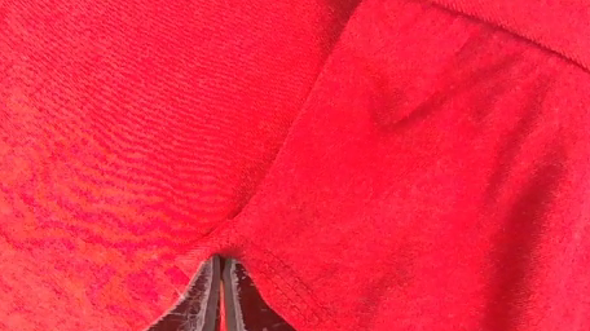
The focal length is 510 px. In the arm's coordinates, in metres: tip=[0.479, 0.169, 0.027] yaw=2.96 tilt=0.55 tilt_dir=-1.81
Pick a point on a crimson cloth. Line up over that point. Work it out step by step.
Crimson cloth: at (373, 95)
Where the gripper would land: (221, 273)
Gap right in the image ≈ 0.041 m
Gap up in the image ≈ 0.051 m
Image right, in the arm's axes = (cos(yaw), sin(yaw)) = (cos(2.96), sin(2.96)) = (-0.984, 0.181)
Image up, in the arm's axes = (-sin(yaw), cos(yaw)) = (-0.181, -0.984)
Move = gap right * image right + gap up * image up = 0.041 * (-0.984, 0.181) + 0.051 * (-0.181, -0.984) = (-0.050, -0.043) m
Target = tip + move = (0.479, 0.169) + (-0.050, -0.043) = (0.429, 0.126) m
Length of the move = sqrt((-0.050)^2 + (-0.043)^2) = 0.066 m
Lined up to begin with (within 0.02 m)? 0.066 >= 0.02, so no
